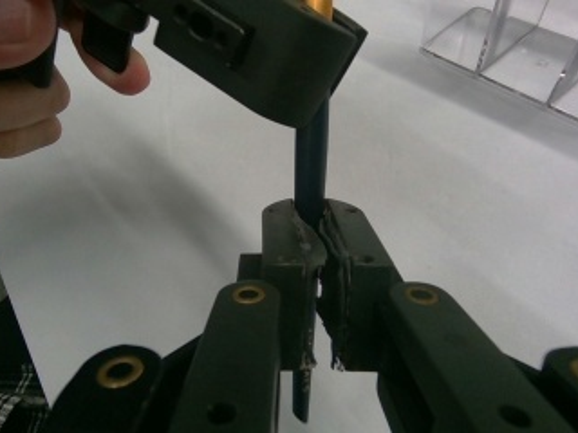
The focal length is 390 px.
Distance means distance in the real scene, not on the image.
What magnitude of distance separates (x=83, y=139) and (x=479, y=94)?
0.816 feet

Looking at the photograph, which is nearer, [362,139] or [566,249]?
[566,249]

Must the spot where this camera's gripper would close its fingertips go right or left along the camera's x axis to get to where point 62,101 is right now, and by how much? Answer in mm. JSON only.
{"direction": "left", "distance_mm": 88}

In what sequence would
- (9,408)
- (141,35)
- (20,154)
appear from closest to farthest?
(20,154), (9,408), (141,35)

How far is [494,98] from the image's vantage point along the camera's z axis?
0.223 m

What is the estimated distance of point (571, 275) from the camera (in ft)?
0.544

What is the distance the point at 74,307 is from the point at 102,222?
0.164 feet

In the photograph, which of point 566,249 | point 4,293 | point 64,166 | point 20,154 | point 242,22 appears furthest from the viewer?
point 4,293

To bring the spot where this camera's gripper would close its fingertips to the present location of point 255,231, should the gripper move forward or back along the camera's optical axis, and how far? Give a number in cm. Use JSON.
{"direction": "forward", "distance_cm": 8.7}

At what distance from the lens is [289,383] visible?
158mm

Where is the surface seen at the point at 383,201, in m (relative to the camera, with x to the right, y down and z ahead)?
(0.047, -0.008, 0.199)

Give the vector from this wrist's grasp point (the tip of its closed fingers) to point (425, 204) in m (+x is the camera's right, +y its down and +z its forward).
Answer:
(0.062, -0.012, 0.082)

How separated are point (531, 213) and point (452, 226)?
35 millimetres

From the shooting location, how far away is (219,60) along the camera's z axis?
86mm

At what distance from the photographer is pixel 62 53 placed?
31.9cm

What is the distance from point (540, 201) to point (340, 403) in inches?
5.09

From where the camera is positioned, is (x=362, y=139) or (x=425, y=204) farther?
(x=362, y=139)

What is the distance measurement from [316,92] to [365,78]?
17.7cm

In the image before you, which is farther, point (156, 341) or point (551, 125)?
point (551, 125)

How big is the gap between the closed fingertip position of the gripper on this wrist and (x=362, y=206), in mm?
93

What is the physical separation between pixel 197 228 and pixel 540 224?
16.3cm

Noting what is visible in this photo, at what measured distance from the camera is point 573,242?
0.173 m

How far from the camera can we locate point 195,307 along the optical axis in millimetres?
183

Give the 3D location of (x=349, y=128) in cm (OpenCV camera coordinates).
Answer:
(3.5, -5.0, 22.8)

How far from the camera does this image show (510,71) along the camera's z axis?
22.7 cm

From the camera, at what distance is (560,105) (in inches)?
8.22

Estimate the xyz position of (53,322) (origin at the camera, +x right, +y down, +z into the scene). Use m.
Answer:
(-0.117, 0.053, 0.190)
